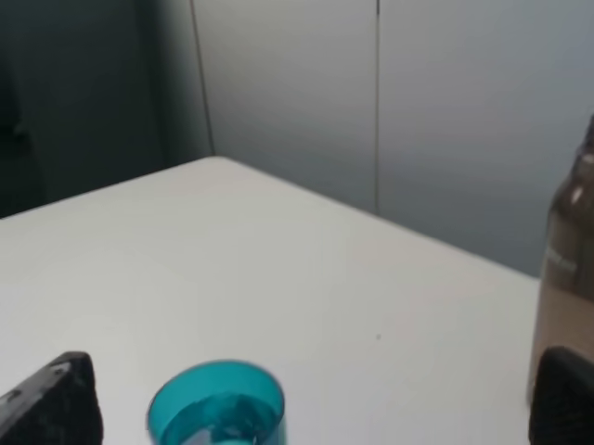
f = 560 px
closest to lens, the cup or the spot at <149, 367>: the cup
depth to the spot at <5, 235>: 63 centimetres
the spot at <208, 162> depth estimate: 78 centimetres
